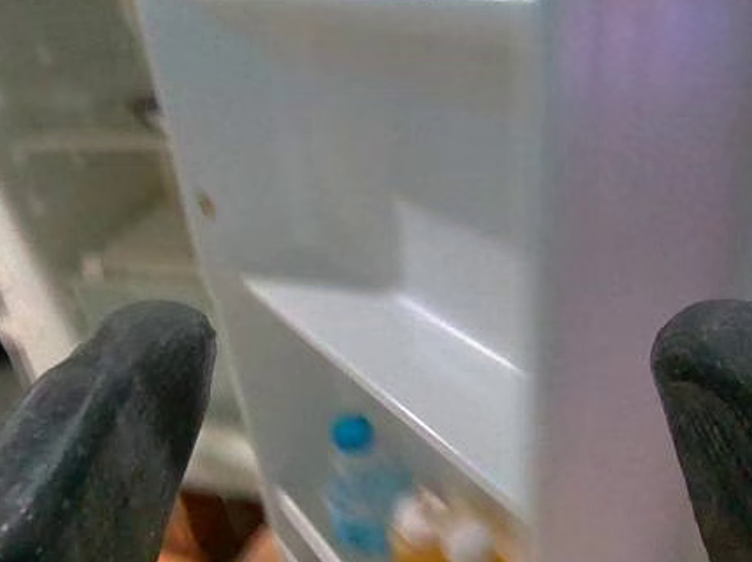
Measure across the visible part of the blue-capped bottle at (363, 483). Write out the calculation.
True span ~ 6.6 cm
Opposite edges: (328, 481), (409, 487)
Apparent span = sqrt((409 - 328)**2 + (487 - 481)**2) = 81 px
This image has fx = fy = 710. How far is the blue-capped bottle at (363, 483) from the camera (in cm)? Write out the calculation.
Distance from the camera = focal length * true span / apparent span = 710 * 6.6 / 81 = 57.9 cm
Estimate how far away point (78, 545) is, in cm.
6.3
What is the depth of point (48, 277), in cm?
88.1
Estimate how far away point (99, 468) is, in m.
0.07
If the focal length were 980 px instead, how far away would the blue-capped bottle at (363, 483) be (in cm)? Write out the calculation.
Distance from the camera = focal length * true span / apparent span = 980 * 6.6 / 81 = 79.9 cm
